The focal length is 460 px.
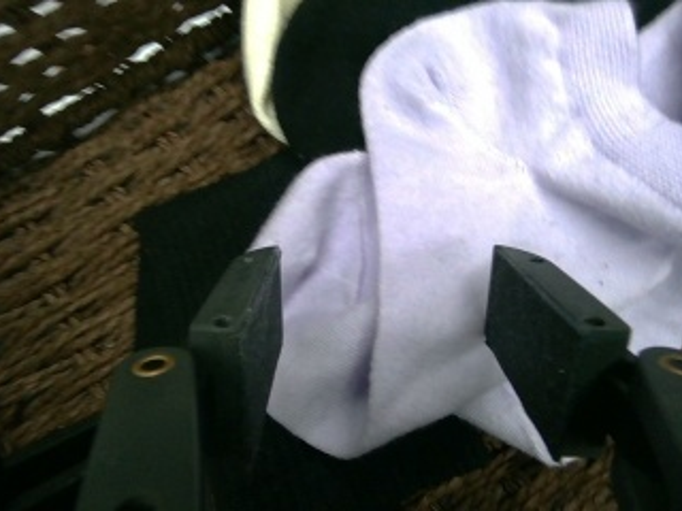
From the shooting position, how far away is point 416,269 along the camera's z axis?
0.359 feet

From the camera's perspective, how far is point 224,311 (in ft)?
0.239

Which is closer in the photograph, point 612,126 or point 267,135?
point 612,126

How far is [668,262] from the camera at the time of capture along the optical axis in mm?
122

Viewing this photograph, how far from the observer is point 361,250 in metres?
0.121

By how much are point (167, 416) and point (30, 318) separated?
11.5cm

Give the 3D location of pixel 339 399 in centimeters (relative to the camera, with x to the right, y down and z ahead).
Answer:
(0.0, 3.5, 11.1)

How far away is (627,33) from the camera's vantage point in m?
0.116

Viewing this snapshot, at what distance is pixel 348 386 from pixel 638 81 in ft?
0.345

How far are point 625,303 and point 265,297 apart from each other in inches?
3.81

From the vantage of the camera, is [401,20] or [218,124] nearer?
[401,20]

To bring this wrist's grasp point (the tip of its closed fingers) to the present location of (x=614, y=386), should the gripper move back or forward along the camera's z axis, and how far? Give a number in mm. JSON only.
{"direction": "back", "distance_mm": 46}

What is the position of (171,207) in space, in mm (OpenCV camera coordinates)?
(-51, -14, 137)

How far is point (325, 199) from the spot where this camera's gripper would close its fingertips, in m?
0.027

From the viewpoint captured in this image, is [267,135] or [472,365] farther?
[267,135]

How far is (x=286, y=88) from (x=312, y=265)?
0.171ft

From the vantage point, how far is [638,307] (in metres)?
0.131

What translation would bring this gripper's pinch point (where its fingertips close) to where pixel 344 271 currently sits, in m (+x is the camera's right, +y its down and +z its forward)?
(-0.008, -0.002, 0.009)

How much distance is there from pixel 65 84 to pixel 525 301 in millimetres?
144

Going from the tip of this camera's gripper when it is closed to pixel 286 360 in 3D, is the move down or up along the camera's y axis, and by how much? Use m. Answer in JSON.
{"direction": "down", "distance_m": 0.020}

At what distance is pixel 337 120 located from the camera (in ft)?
0.427

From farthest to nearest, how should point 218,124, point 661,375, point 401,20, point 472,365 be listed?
point 218,124 → point 401,20 → point 472,365 → point 661,375

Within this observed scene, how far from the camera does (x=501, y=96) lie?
4.94 inches

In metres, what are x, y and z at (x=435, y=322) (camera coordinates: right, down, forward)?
(0.022, 0.015, 0.106)

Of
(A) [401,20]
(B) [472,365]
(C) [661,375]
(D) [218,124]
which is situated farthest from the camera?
(D) [218,124]

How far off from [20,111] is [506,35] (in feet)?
0.472

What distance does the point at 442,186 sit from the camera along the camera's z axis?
0.118 m
